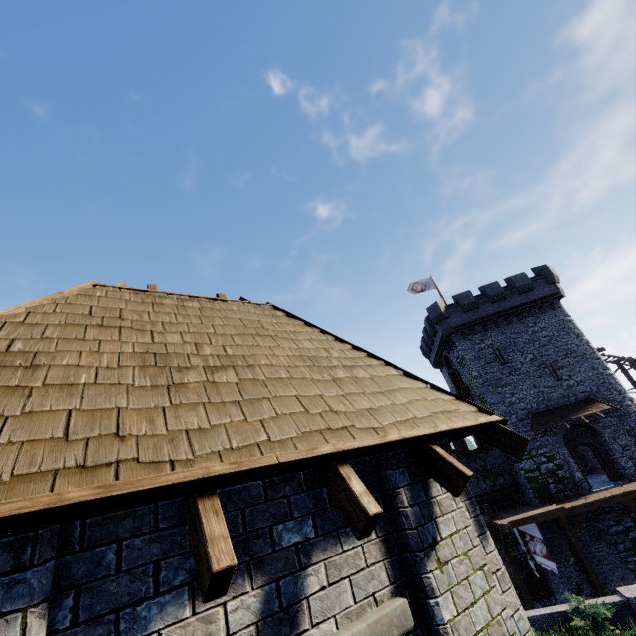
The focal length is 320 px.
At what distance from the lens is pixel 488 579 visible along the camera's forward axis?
336 cm

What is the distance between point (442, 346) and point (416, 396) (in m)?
29.4

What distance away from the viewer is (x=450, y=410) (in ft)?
14.4

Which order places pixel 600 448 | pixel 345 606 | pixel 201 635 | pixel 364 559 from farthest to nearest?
pixel 600 448, pixel 364 559, pixel 345 606, pixel 201 635

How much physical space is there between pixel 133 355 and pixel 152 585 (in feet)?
6.71

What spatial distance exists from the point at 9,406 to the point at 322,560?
2769 millimetres

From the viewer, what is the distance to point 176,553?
233cm

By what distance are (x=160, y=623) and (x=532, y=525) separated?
83.6 ft

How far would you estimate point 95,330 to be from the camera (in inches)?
142

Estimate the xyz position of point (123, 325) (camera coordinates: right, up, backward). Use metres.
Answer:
(-2.38, -0.09, -3.89)

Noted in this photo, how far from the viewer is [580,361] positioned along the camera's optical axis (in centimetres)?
2572

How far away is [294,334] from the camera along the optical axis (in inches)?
209

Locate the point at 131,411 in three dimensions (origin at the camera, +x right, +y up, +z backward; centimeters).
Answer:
(-154, -78, -262)

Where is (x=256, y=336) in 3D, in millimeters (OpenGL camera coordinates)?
(-920, -277, -4789)

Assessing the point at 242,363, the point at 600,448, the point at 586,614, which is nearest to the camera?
the point at 242,363

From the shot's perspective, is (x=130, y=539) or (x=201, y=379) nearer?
(x=130, y=539)

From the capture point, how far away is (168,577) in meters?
2.24

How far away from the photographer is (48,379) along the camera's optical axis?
8.68ft

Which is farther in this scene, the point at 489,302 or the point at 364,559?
the point at 489,302

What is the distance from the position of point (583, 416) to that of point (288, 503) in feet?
98.0

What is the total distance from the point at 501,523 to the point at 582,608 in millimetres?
10390

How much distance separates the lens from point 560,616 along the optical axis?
1180 cm

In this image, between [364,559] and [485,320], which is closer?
[364,559]
